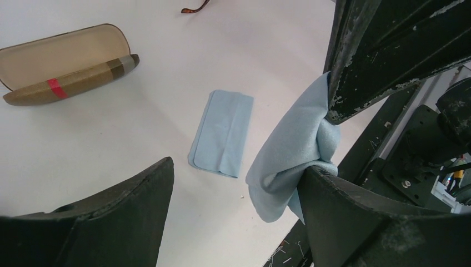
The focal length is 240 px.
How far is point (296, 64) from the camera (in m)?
0.440
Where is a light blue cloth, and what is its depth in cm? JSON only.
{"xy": [300, 146], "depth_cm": 11.5}
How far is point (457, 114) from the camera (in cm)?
28.9
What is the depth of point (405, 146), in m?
0.369
